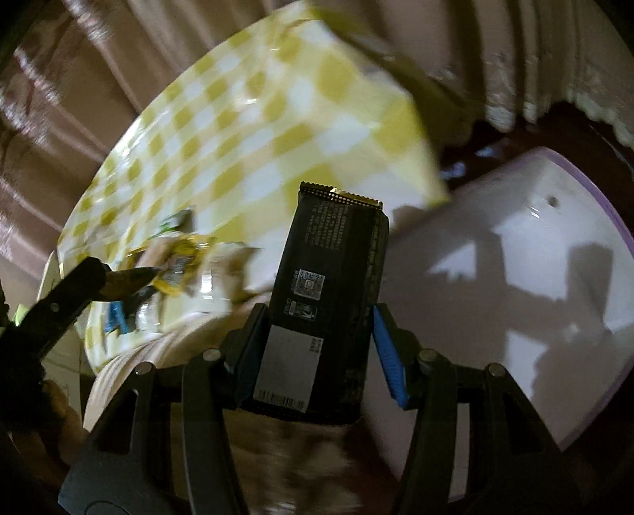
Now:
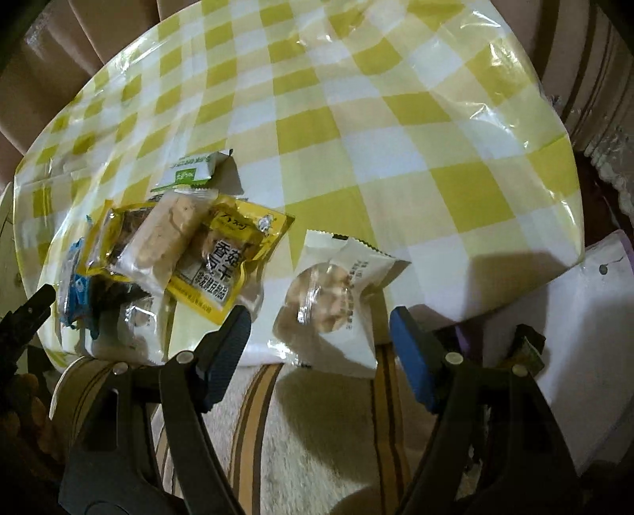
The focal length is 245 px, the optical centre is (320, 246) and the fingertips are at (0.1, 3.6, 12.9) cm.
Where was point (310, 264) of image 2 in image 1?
[211, 258]
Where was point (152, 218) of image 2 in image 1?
[147, 253]
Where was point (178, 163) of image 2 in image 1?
[163, 220]
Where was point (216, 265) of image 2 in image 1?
[177, 270]
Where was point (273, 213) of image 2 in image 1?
[205, 237]
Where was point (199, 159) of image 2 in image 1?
[173, 215]
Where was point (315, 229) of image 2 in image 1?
[222, 241]
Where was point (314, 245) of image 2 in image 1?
[217, 250]
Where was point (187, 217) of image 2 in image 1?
[163, 248]
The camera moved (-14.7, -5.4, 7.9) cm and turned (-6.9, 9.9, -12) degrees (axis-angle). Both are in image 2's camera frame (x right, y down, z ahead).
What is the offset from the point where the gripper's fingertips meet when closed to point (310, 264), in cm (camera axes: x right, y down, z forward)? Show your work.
Same point in image 1: (211, 258)
Lens distortion: too large to triangulate
Depth ≈ 13.8 cm
Right of the camera = (x − centre x) × depth / focal length = (310 − 320) × 13.8 / 245 = -0.6 cm
Down from the camera = (y − centre y) × depth / focal length = (264 − 246) × 13.8 / 245 = 1.0 cm
From the fingertips = (right, down, depth) − fingertips = (-0.6, 1.0, 13.8) − (0.1, 3.6, 12.9) = (-0.7, -2.6, 0.9) cm
If I closed now, would that point be between the fingertips? no
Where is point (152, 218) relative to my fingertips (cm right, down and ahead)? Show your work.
Same point in image 1: (147, 253)
Lens distortion: too large to triangulate
Depth ≈ 14.1 cm
Right of the camera ≈ -11.7 cm
Down from the camera ≈ -2.0 cm
From the fingertips = (right, down, depth) − fingertips = (-11.7, -2.0, 14.1) − (0.1, 3.6, 12.9) = (-11.8, -5.6, 1.2) cm
If I closed now, would that point be between the fingertips? no
